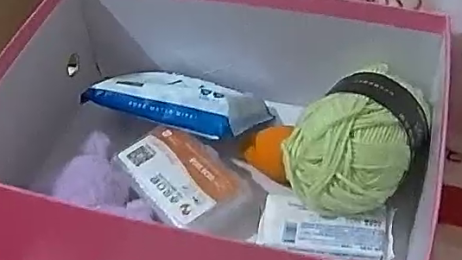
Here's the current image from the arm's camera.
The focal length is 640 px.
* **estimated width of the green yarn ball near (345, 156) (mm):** 74
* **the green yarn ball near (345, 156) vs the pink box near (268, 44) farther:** pink box
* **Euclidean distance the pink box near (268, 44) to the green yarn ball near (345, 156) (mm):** 128
